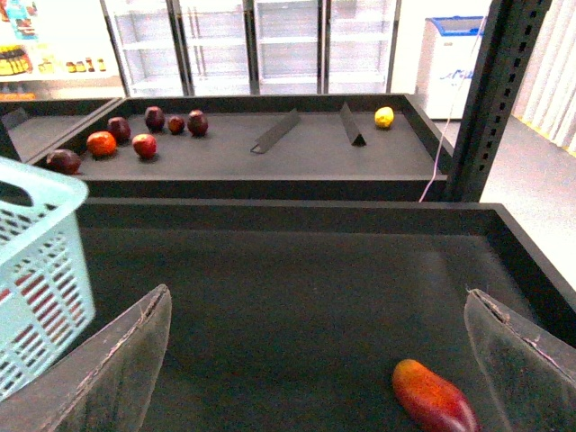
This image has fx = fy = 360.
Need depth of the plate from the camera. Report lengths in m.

Not in frame.

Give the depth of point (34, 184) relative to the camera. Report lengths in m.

~0.398 metres.

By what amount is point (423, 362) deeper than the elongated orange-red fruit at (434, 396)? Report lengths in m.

~0.089 metres.

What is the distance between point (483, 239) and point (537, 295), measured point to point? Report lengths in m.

~0.193 metres.

